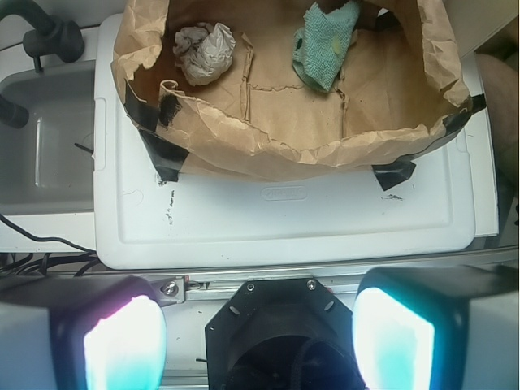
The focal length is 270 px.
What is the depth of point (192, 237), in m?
0.275
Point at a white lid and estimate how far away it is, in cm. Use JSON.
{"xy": [284, 219], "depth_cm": 27.5}
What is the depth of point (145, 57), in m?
0.177
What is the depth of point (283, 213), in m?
0.275
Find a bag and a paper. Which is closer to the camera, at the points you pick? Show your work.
Bag: pixel (324, 149), depth ≈ 15.2 cm
Paper: pixel (205, 52), depth ≈ 25.2 cm
Compare the depths: 15.2 < 25.2
Answer: bag
